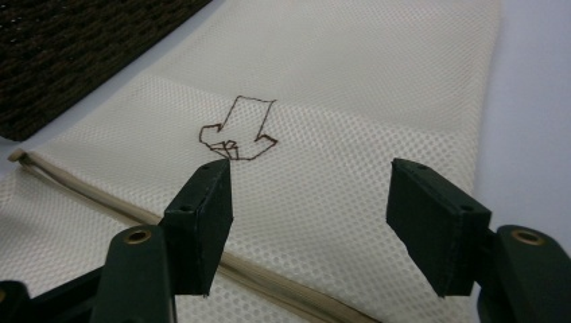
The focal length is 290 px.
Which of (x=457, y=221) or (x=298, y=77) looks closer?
(x=457, y=221)

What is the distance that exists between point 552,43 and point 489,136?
12.5 cm

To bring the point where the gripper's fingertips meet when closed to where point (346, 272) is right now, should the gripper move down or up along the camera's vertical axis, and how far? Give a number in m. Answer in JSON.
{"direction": "down", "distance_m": 0.044}

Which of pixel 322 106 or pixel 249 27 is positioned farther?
pixel 249 27

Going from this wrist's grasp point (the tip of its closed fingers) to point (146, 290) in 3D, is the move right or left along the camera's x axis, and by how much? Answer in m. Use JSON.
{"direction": "left", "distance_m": 0.033}

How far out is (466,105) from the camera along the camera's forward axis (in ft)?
0.650

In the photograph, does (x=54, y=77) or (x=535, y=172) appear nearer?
(x=535, y=172)

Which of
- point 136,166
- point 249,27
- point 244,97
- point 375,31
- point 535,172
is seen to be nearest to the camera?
point 535,172

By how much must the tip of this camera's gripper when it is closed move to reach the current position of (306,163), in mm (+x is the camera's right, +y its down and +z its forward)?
(5, -7, 74)

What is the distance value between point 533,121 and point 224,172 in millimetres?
203

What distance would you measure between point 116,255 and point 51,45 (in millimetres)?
276

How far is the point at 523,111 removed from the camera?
192 millimetres

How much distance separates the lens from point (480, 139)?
18.1 cm

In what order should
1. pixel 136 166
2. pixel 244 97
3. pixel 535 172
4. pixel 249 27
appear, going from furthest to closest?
pixel 249 27, pixel 244 97, pixel 136 166, pixel 535 172

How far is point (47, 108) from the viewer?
256 millimetres

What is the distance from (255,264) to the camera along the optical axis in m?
0.148

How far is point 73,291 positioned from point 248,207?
0.368 feet

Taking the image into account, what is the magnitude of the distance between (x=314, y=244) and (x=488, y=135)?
5.18 inches

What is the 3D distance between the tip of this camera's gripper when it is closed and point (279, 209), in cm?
6.0

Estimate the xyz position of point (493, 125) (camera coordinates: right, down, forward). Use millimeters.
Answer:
(135, -24, 187)

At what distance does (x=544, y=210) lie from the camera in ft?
0.486

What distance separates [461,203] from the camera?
0.069m

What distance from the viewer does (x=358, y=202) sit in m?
0.164

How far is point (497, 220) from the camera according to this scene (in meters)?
0.148

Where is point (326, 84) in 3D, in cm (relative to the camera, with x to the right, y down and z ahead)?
(3.4, -6.3, 23.6)

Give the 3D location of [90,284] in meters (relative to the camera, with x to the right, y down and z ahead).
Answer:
(-0.042, 0.026, 0.062)

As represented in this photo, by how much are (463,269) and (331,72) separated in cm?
20.3
